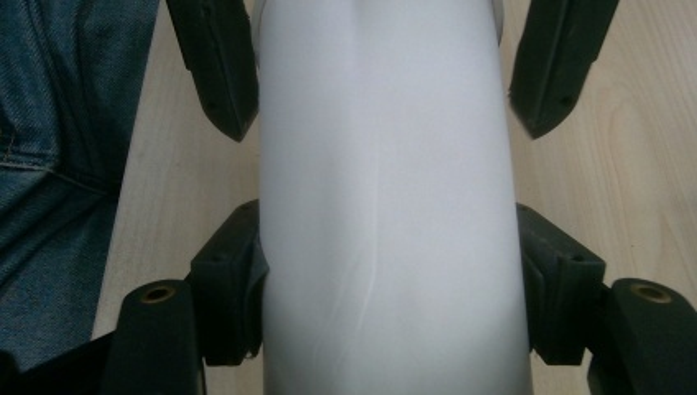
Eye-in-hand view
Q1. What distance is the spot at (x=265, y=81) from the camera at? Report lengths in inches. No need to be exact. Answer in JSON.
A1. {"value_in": 3}

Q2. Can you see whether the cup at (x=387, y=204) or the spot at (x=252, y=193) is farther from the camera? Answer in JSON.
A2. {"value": "spot at (x=252, y=193)"}

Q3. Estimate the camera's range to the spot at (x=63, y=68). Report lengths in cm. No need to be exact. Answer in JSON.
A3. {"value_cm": 21}

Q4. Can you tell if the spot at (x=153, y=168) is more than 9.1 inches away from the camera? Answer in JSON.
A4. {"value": false}

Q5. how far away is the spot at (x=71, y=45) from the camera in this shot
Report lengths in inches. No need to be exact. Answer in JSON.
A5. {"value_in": 8}

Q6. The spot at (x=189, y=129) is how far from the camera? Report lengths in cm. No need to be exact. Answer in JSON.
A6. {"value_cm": 16}

